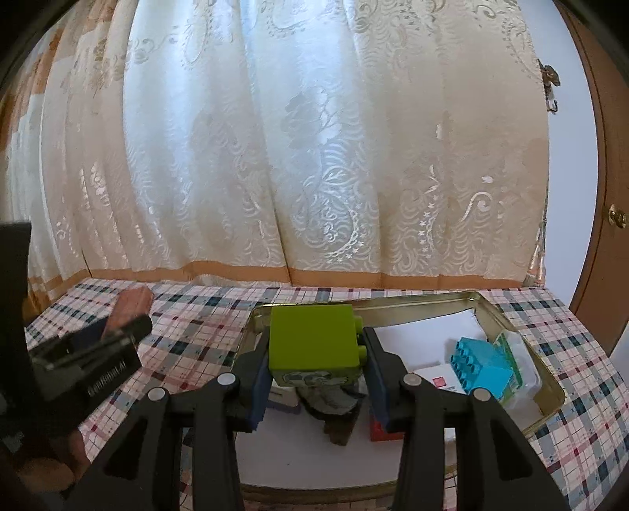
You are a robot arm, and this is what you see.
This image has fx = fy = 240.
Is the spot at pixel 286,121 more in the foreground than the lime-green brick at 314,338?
no
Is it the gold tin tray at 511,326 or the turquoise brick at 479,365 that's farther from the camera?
the gold tin tray
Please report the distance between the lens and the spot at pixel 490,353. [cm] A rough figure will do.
approximately 18 cm
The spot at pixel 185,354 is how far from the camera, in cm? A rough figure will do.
approximately 26 cm
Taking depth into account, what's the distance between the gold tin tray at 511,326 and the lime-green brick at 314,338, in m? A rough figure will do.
approximately 0.24 m
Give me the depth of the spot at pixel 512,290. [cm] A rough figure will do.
approximately 34 cm
